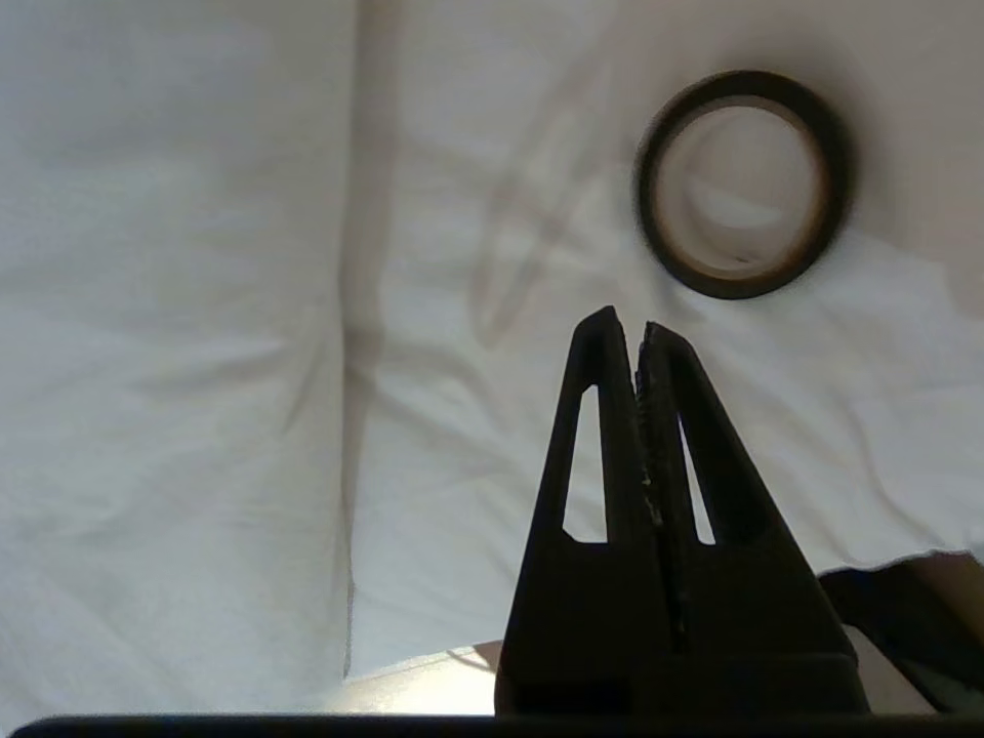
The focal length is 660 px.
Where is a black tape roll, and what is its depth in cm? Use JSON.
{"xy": [764, 90], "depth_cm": 16.7}
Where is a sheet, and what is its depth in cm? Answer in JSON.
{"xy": [978, 382], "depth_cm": 17.3}
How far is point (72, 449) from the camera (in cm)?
21.2
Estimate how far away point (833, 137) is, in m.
0.164
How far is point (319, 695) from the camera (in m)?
0.335
